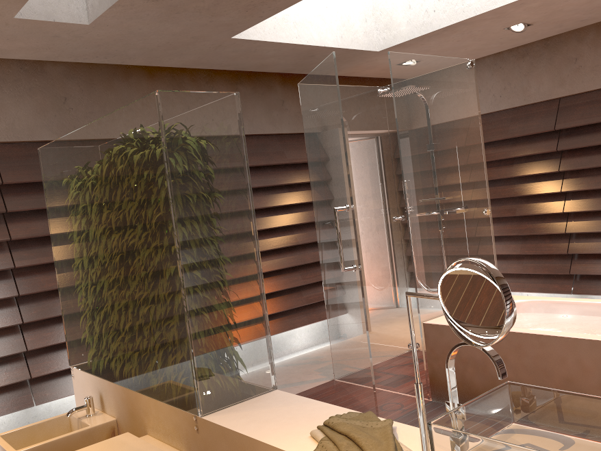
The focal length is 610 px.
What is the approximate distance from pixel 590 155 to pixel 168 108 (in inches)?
170

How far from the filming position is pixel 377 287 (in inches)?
190

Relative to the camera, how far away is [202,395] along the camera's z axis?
7.35 feet

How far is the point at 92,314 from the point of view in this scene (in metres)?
2.98

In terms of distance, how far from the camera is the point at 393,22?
4.84 m

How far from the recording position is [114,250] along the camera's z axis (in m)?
2.67

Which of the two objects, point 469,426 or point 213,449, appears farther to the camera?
point 213,449

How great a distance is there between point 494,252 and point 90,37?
120 inches

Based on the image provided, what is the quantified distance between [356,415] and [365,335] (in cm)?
163

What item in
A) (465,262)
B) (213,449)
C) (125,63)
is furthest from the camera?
(125,63)

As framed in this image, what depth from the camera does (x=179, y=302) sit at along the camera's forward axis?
88.7 inches

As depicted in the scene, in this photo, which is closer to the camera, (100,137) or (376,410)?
(100,137)

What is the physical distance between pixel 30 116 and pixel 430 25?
298 centimetres

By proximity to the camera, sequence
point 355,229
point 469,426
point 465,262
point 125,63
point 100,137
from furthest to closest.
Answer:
1. point 125,63
2. point 465,262
3. point 355,229
4. point 100,137
5. point 469,426

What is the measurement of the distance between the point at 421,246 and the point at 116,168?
204 centimetres

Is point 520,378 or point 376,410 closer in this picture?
point 520,378

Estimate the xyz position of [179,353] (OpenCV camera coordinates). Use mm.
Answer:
(-455, 483, 2302)

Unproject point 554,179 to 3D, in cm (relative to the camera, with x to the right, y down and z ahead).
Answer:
(236, -43, 558)

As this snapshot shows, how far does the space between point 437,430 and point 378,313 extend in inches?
137

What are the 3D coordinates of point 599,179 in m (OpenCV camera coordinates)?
(2.61, -0.40, 5.23)

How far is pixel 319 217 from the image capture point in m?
4.33

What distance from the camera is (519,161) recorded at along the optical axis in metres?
5.84

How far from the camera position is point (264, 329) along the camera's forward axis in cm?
243
